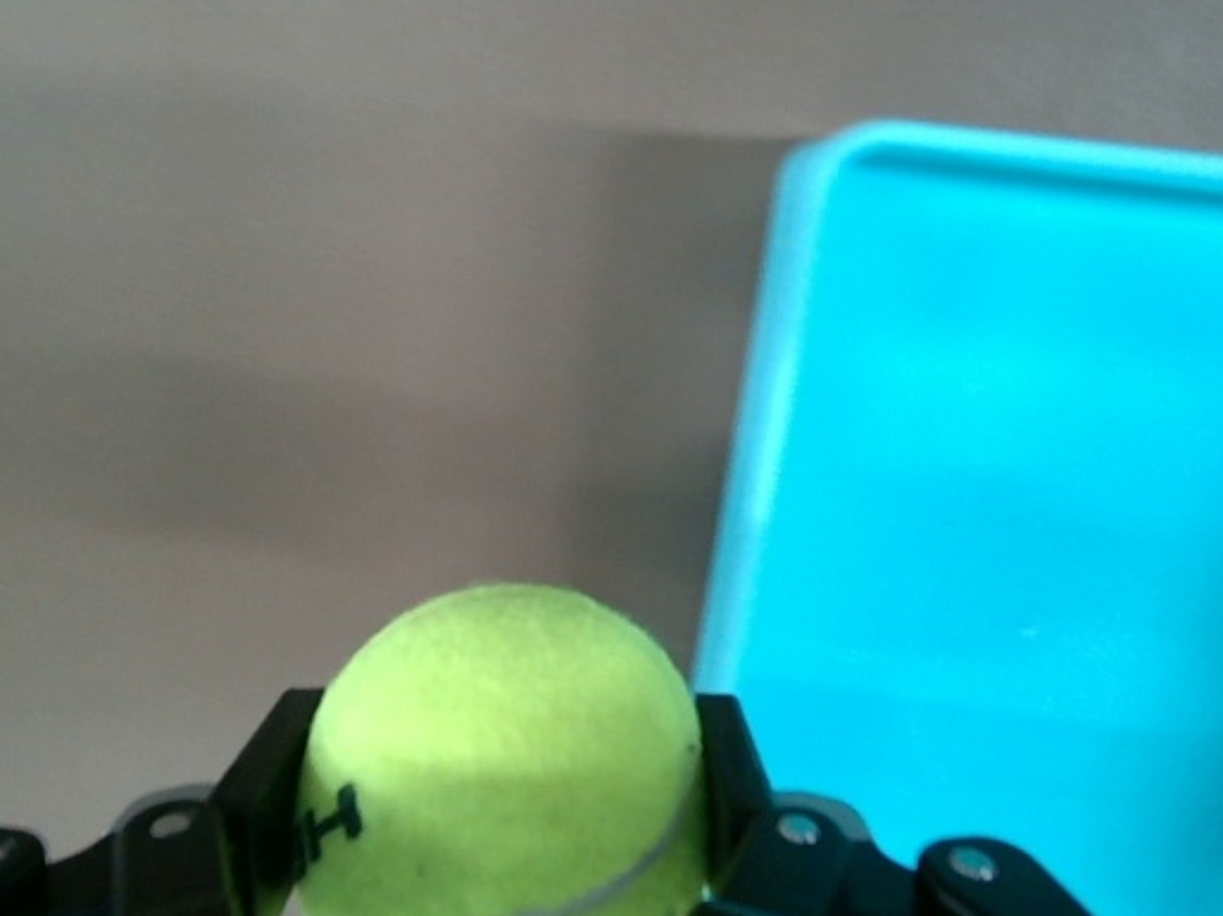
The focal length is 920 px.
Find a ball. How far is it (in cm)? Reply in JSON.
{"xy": [500, 764], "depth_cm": 11.5}
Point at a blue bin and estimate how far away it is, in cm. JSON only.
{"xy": [1026, 538], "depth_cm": 31.7}
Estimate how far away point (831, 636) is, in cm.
33.4
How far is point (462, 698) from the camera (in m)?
0.121
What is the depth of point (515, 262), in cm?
29.1
